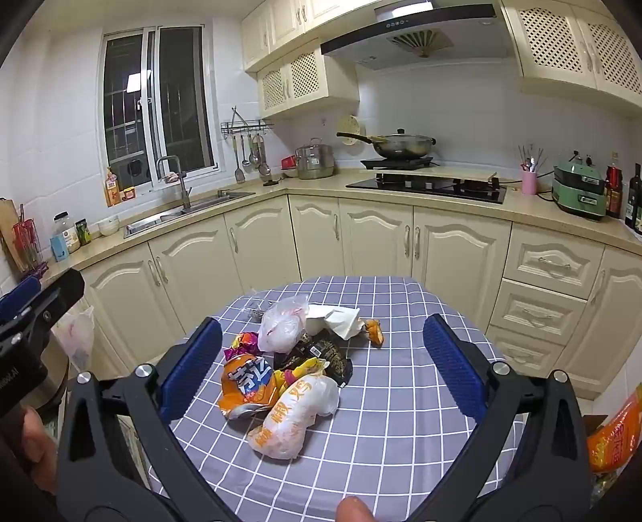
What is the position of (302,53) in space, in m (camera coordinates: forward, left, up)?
(1.294, 0.138, 1.312)

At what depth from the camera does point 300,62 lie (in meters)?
1.34

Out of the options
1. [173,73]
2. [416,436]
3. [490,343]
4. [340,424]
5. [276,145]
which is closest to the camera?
[416,436]

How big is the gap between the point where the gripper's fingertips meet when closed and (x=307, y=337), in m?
0.26

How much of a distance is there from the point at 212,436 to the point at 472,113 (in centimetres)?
160.2

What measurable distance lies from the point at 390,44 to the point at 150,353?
6.740 feet

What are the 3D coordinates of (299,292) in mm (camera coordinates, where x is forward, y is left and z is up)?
(540, 52, -99)

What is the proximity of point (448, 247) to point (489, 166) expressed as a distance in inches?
25.39

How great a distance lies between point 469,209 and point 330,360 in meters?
0.75

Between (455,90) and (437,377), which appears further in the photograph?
(455,90)

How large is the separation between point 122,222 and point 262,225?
98.7cm

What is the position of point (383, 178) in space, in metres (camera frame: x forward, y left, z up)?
(1.258, -0.324, 0.369)

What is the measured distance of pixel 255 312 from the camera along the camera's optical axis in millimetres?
455

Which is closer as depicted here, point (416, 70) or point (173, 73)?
point (416, 70)

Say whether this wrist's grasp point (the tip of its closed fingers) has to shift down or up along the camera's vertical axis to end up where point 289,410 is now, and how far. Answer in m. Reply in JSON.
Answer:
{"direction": "down", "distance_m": 0.140}

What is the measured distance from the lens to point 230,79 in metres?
1.55

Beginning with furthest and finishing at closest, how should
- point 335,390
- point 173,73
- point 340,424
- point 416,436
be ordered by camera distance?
point 173,73 → point 335,390 → point 340,424 → point 416,436

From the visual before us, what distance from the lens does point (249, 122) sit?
5.830 ft

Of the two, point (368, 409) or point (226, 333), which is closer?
point (368, 409)

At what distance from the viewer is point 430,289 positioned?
1018 millimetres

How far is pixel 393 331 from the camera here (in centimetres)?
39.0

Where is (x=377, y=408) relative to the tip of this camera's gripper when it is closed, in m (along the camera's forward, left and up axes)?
(0.131, -0.068, -0.167)

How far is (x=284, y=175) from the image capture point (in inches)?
81.59

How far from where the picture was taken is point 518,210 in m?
0.66

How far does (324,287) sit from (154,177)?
1612mm

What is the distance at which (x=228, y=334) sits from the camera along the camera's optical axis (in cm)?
42.7

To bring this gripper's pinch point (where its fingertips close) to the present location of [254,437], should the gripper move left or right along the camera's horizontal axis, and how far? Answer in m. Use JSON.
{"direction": "left", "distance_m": 0.077}
